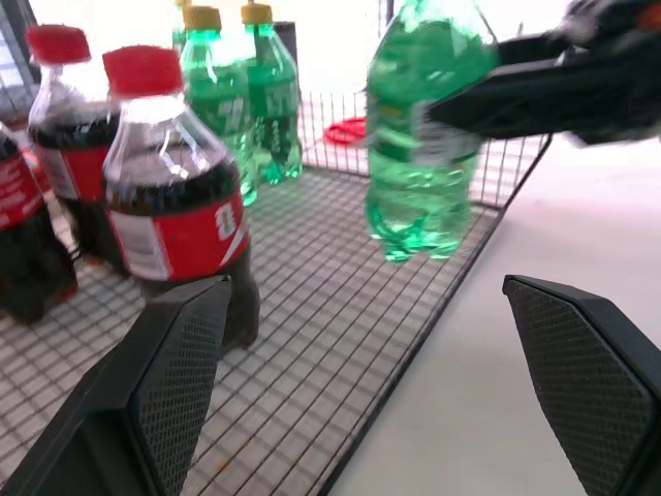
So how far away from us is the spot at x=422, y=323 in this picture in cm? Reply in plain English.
25.1 centimeters.
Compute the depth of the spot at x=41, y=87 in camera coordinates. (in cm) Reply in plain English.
The depth is 23.6 centimeters.
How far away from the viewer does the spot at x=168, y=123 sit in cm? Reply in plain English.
Roughly 17.1 centimeters from the viewpoint.
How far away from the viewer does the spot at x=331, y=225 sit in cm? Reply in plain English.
Its depth is about 35.0 centimeters.
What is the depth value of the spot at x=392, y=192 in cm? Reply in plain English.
The depth is 20.2 centimeters.
